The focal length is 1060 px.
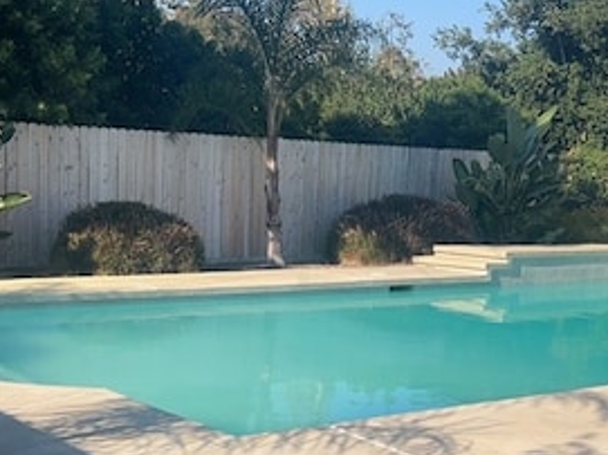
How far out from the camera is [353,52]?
1573 centimetres

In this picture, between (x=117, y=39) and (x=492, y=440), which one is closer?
(x=492, y=440)

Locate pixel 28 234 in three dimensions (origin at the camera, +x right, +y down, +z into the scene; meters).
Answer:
(-3.72, 0.10, 14.79)

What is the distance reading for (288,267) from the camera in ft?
53.1

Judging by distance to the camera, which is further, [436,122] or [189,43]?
[436,122]

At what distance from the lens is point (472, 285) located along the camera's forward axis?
51.8 feet

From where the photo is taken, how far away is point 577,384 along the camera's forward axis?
31.1 feet

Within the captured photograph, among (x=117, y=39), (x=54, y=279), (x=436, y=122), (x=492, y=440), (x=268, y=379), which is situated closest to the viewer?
(x=492, y=440)

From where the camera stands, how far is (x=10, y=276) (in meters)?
13.9

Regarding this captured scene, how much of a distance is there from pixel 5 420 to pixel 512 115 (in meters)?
14.2

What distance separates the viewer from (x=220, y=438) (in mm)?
5710

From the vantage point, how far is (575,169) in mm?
21149

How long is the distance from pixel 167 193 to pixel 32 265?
231 centimetres

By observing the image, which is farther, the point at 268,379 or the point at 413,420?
the point at 268,379

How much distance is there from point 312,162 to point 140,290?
5.90m

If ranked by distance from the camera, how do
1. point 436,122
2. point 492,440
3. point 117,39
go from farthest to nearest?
1. point 436,122
2. point 117,39
3. point 492,440

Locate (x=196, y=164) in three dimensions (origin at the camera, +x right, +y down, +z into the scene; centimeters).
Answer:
(-161, -94, 1636)

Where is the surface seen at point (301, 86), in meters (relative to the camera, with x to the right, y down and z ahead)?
(-0.02, -2.08, 15.93)

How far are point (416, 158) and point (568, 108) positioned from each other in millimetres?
4800

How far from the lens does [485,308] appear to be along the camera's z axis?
14452mm

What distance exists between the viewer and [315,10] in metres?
15.9

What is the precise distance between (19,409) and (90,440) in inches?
35.9

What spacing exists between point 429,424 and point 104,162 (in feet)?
33.4
